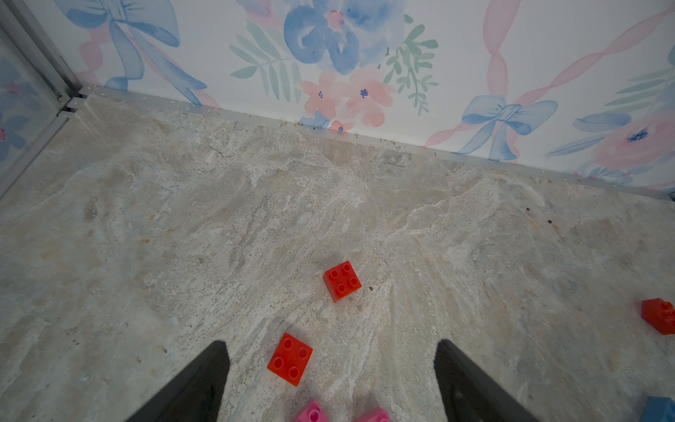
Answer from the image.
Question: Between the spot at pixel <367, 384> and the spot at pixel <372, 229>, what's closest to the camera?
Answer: the spot at pixel <367, 384>

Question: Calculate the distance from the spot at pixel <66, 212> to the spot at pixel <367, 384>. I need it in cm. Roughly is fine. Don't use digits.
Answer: thirty-seven centimetres

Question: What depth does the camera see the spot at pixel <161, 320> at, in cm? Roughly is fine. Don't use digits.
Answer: twenty-three centimetres

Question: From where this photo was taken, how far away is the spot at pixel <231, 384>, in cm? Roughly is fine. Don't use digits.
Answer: twenty-two centimetres

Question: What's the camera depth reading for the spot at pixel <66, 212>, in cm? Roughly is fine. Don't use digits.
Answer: twenty-six centimetres

